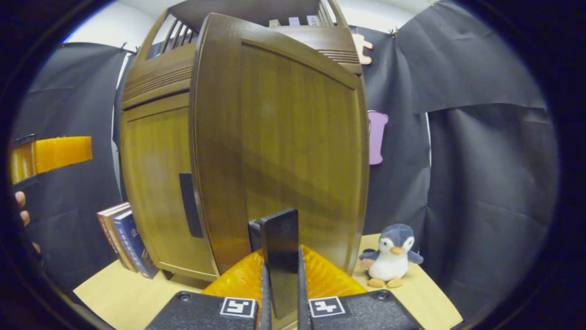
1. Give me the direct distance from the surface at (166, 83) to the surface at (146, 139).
5.7in.
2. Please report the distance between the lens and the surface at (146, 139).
12.0in.
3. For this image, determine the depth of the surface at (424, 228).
32.9in.
